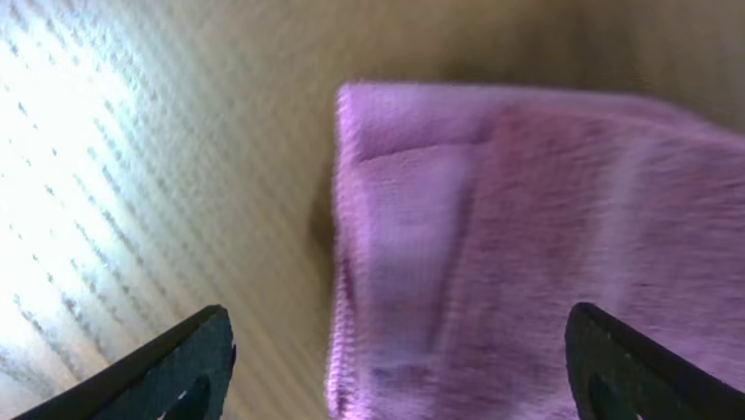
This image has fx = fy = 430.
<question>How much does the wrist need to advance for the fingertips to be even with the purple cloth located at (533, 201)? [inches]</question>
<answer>1.7 in ahead.</answer>
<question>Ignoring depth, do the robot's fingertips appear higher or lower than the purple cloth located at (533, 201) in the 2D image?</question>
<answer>In the 2D image, the robot's fingertips appear lower than the purple cloth located at (533, 201).</answer>
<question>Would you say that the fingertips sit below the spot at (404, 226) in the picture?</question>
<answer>Yes.</answer>
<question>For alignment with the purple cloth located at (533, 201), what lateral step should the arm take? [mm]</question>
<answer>Close to 42 mm right.</answer>
